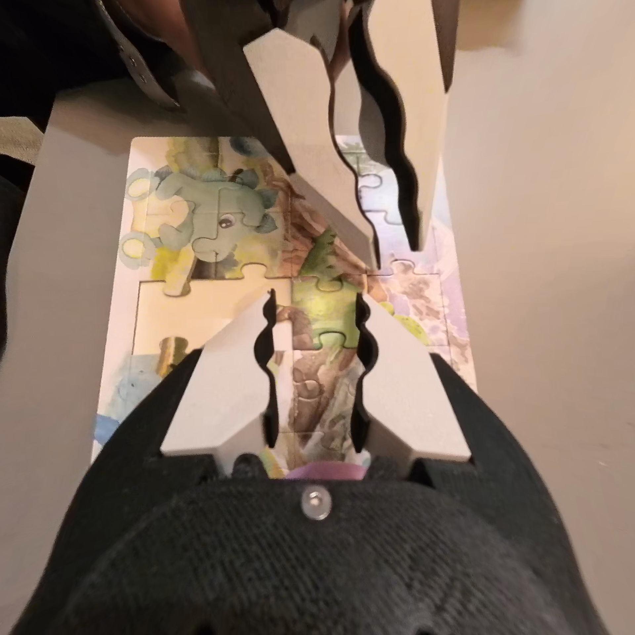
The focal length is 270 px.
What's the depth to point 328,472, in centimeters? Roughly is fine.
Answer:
14 centimeters.
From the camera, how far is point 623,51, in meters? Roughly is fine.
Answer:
0.21 meters.
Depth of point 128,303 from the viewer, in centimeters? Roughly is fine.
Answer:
16 centimeters.
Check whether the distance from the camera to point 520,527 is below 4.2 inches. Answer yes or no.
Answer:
Yes.
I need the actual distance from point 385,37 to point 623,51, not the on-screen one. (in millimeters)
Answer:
276 millimeters.
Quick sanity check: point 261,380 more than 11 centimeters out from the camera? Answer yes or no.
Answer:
No.
